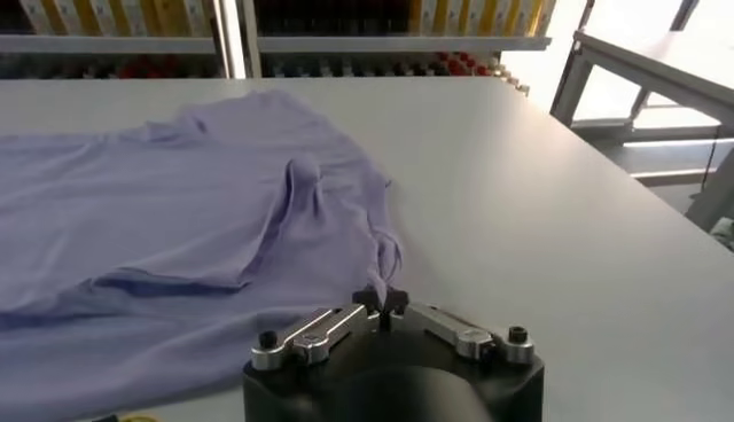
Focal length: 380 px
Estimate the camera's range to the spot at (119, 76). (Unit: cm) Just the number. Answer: 109
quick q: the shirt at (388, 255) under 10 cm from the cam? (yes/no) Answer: no
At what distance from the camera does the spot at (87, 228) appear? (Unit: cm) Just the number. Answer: 30
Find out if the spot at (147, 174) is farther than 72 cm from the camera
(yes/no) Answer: no
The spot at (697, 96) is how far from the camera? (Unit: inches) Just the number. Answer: 29
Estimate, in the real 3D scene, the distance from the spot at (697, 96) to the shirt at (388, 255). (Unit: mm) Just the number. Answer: 821
